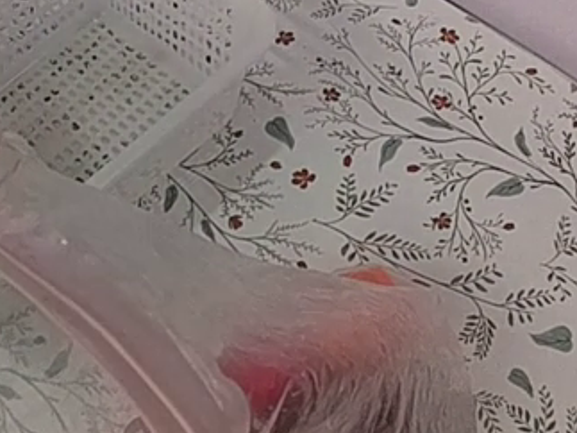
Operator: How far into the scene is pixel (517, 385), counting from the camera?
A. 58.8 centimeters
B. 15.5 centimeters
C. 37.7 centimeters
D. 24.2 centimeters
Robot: C.
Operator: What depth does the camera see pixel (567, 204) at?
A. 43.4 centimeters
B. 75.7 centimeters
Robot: A.
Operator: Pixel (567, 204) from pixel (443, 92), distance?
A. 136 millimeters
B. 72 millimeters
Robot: A.
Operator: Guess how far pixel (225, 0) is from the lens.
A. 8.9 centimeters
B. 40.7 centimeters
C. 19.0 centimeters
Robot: B.
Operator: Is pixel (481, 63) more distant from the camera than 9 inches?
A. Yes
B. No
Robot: A.
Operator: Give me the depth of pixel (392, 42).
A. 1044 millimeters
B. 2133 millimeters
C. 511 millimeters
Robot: C.
